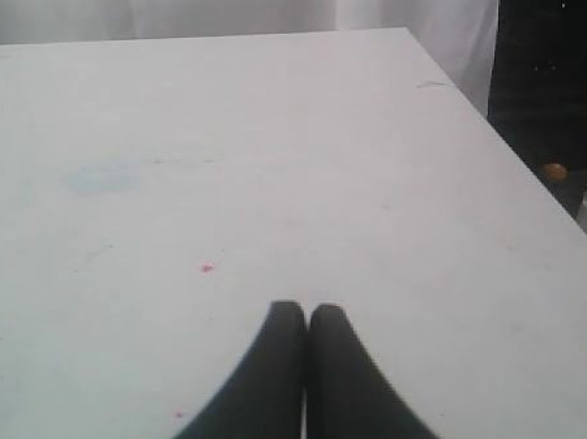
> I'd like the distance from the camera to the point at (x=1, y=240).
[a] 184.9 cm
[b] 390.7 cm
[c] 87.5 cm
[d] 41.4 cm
[d]
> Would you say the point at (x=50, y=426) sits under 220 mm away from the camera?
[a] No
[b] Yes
[a]
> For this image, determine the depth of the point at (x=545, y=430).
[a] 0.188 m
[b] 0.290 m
[b]
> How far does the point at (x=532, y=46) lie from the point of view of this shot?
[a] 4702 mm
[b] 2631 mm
[b]
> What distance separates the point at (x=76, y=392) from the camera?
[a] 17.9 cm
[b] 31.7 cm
[b]
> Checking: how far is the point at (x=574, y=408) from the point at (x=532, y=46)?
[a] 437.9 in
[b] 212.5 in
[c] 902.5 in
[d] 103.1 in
[d]
